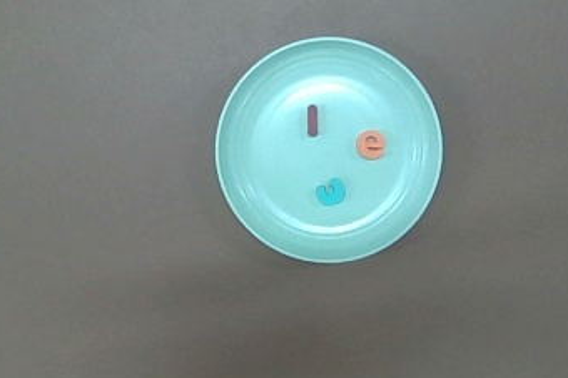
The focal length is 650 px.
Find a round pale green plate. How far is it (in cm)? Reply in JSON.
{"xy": [278, 169], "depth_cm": 58.5}
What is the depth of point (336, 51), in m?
0.562
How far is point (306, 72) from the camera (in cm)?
57.3
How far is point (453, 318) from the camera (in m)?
0.605
